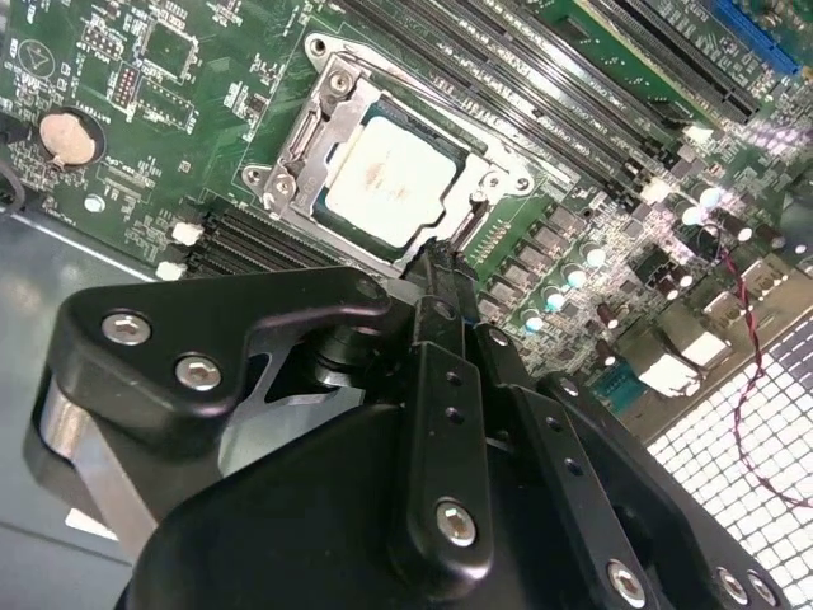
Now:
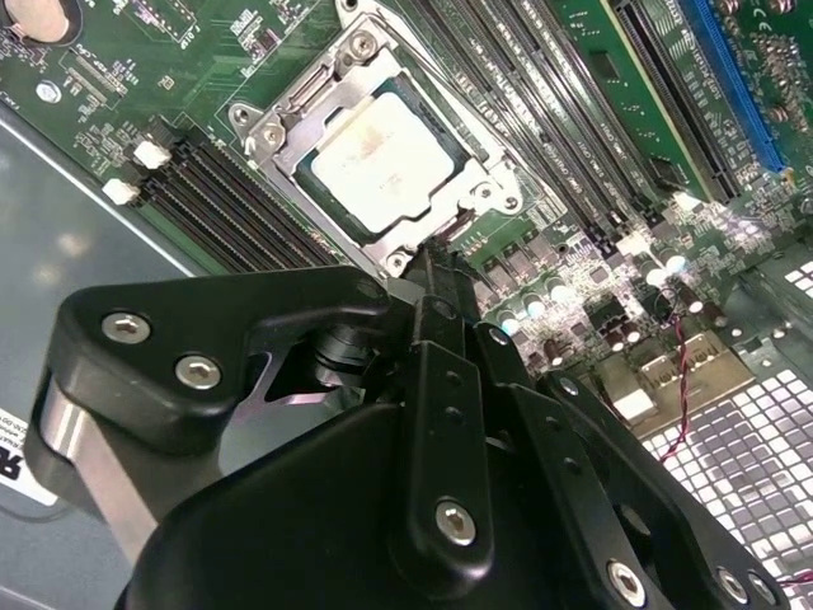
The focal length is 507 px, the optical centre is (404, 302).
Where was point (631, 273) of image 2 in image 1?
[667, 218]
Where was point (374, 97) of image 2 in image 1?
[363, 125]
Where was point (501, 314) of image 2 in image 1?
[544, 291]
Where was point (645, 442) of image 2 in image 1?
[725, 386]
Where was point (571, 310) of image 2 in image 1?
[614, 270]
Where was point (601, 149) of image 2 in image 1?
[596, 107]
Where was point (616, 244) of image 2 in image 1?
[640, 195]
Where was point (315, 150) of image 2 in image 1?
[325, 188]
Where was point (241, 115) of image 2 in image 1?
[254, 175]
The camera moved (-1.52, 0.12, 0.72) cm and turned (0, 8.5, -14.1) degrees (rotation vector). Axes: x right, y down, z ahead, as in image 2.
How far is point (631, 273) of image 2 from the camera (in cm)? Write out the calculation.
In image 1: (667, 218)
Lens distortion: small
Corrected for the turn = (667, 218) rotated by (0, -8.5, 14.1) degrees = (590, 277)
Parallax in x = 590 - 631 = -41 px
Pixels from centre = 590 - 404 = 186 px
Depth = (focal length * move right - pixels from centre * move ahead) / parallax = (507 * (-1.52) - 186 * 0.72) / (-41) = (-770.64 - 133.92) / (-41) = -904.56 / (-41) = 22.1 cm
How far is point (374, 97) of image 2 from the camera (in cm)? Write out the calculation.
In image 1: (363, 125)
Lens distortion: small
Corrected for the turn = (363, 125) rotated by (0, -8.5, 14.1) degrees = (332, 108)
Parallax in x = 332 - 374 = -42 px
Pixels from centre = 332 - 404 = -72 px
Depth = (focal length * move right - pixels from centre * move ahead) / parallax = (507 * (-1.52) - (-72) * 0.72) / (-42) = (-770.64 - (-51.84)) / (-42) = -718.8 / (-42) = 17.1 cm
